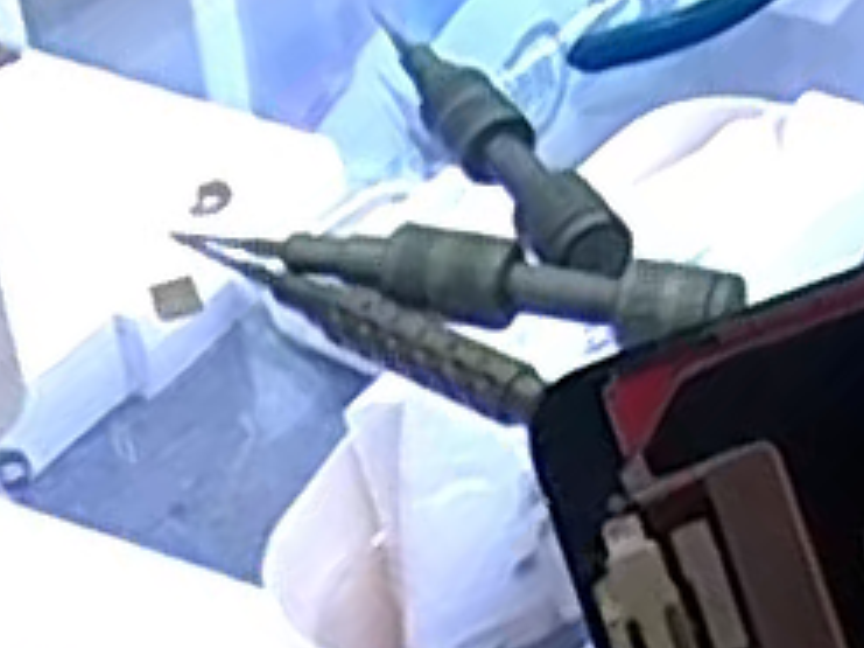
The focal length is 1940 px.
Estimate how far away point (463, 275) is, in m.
0.352
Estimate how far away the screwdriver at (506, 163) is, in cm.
39.6
